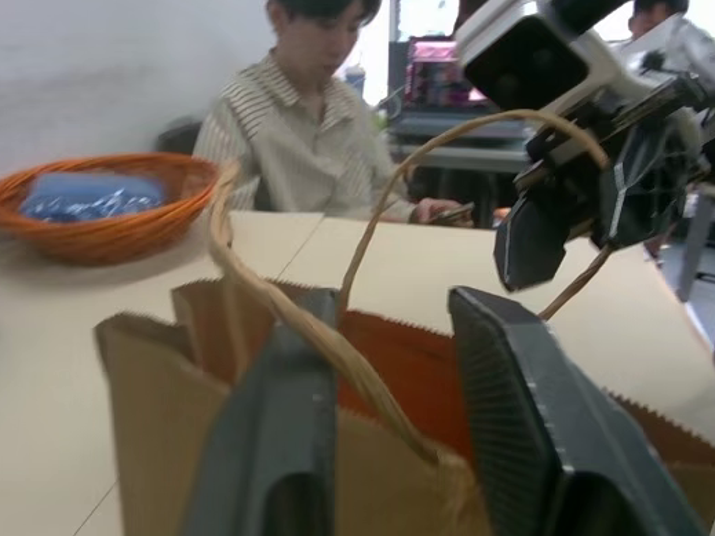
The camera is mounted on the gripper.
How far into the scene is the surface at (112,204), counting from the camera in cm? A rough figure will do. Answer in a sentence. The surface at (112,204) sits about 69 cm away.
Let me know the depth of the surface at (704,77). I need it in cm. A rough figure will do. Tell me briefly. Estimated at 26 cm.
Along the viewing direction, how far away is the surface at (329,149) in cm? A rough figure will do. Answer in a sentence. It's 100 cm away.
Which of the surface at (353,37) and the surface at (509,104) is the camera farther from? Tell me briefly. The surface at (353,37).
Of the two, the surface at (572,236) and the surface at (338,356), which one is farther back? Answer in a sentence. I think the surface at (572,236).
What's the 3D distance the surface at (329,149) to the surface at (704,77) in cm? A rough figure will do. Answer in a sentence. It's about 78 cm.
